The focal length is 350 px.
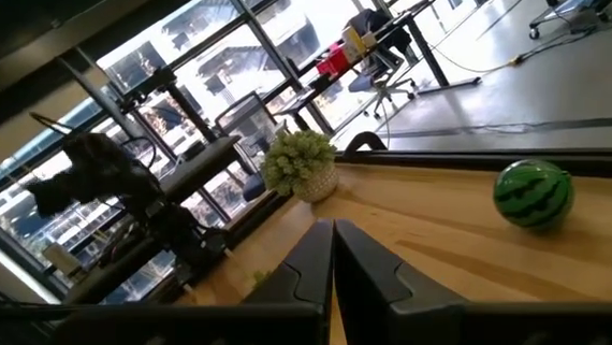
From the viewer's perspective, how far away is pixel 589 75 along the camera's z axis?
2.189m

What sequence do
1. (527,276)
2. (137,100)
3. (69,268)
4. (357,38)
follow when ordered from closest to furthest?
(527,276)
(69,268)
(137,100)
(357,38)

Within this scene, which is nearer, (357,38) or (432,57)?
(357,38)

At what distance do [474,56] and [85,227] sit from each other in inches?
166.74

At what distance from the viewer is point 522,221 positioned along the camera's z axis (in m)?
0.307

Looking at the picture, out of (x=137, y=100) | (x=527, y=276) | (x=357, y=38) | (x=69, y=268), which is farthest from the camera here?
(x=357, y=38)

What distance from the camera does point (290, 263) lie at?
0.074 m

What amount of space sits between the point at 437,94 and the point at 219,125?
2209mm

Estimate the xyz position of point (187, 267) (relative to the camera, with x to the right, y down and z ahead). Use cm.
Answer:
(-26.1, 20.7, 76.0)

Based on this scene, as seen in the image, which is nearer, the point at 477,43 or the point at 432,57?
the point at 432,57

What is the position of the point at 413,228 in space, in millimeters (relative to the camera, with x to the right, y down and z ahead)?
(134, 69, 436)

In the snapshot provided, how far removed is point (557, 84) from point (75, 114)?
389.2 centimetres

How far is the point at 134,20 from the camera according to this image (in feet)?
10.968

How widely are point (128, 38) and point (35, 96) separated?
96.8cm

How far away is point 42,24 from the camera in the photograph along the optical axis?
2.947m

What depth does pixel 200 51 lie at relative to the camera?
3.559 meters

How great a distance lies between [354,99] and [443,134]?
124.4 cm

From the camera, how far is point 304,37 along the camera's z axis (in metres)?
3.860

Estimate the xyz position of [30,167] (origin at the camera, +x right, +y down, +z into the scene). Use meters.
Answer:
(-2.451, -0.048, 3.037)

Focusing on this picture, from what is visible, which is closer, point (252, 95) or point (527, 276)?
point (527, 276)

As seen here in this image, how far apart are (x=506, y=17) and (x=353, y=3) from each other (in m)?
1.790

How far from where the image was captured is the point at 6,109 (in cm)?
295.3

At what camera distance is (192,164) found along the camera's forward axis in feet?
4.315
